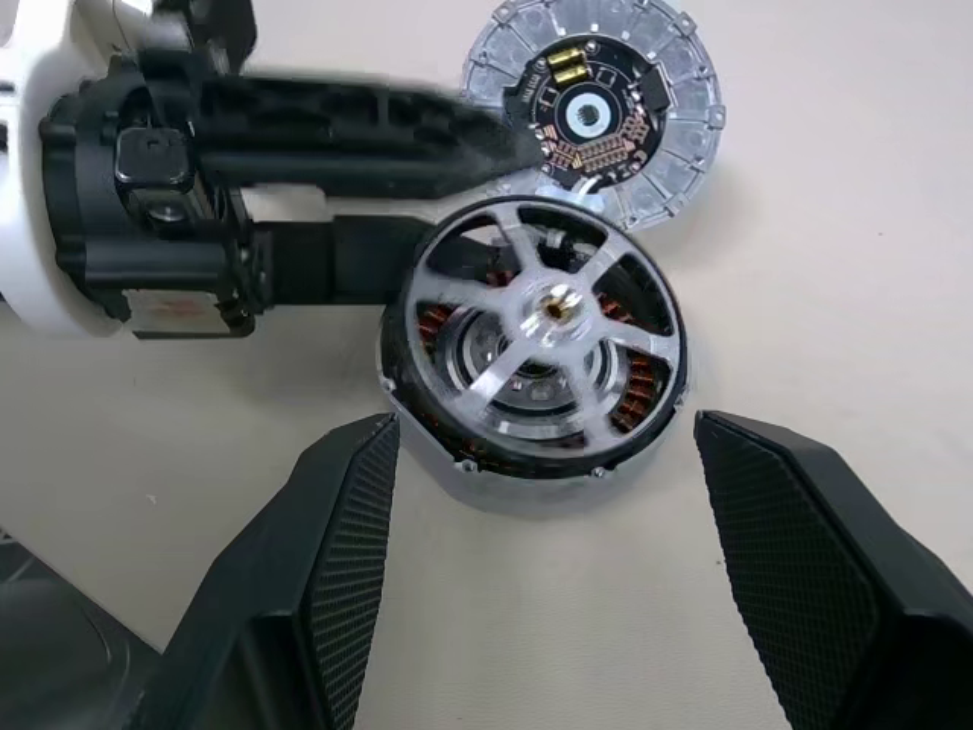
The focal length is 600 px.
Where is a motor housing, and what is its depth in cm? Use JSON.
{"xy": [531, 356], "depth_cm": 14.8}
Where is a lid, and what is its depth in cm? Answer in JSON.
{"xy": [596, 110], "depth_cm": 20.4}
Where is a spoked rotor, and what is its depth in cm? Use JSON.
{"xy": [551, 314], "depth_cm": 14.9}
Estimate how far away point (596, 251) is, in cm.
16.5
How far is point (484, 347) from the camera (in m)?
0.158
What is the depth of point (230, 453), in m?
0.172
